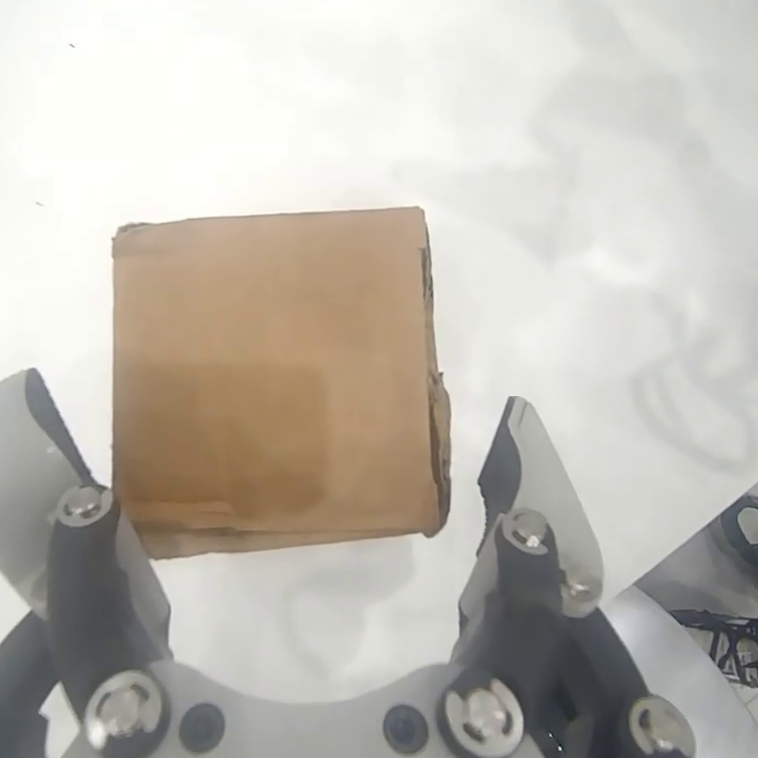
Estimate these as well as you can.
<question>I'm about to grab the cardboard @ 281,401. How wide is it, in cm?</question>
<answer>7.7 cm.</answer>
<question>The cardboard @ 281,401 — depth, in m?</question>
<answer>0.111 m.</answer>
